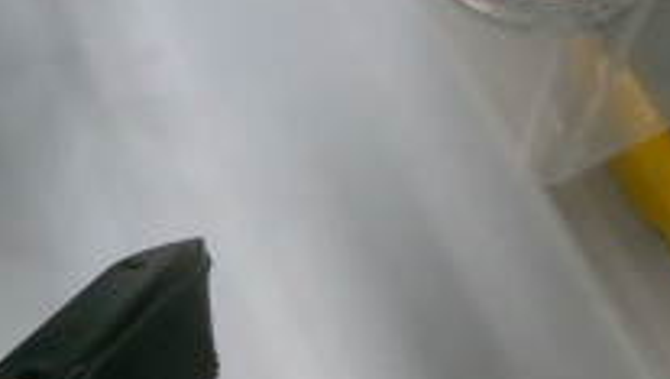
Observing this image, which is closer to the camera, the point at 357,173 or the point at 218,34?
the point at 357,173

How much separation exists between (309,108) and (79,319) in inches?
8.12

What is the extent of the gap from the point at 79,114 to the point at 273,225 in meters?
0.089

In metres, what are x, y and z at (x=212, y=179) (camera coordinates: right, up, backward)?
(-0.045, 0.003, -0.269)

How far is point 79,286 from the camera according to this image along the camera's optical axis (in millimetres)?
257

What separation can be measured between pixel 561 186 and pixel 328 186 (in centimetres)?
8.7

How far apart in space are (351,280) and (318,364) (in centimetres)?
3.2

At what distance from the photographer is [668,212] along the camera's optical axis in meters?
0.227

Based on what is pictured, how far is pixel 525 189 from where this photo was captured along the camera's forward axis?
0.257 meters

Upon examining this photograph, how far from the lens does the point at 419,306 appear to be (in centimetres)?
24.4

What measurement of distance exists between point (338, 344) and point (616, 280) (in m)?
0.101

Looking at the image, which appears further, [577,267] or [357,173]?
[357,173]

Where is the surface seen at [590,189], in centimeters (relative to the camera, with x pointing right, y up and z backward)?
(9.6, 0.0, -25.4)

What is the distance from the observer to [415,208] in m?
0.258

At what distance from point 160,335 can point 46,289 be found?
19.3cm

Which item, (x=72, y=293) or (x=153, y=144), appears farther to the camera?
(x=153, y=144)

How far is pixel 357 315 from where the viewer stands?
24.4 cm

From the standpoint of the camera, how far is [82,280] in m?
0.258

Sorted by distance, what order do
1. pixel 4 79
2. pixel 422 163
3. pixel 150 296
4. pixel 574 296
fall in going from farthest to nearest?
pixel 4 79
pixel 422 163
pixel 574 296
pixel 150 296

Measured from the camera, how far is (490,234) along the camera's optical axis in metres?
0.251

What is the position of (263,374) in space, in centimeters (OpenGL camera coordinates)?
(-2.4, -6.3, -23.9)

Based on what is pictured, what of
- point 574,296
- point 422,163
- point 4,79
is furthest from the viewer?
point 4,79

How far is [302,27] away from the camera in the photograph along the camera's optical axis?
0.293 metres
